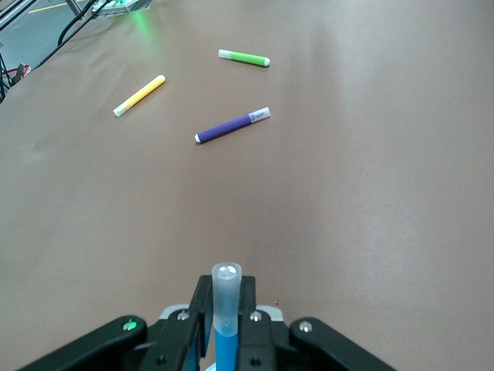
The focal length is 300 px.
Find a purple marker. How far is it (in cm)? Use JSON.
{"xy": [249, 119], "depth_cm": 49.5}
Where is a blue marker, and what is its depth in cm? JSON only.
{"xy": [227, 273], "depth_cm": 14.4}
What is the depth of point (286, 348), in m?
0.107
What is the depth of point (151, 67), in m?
0.699
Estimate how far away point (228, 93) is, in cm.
56.7
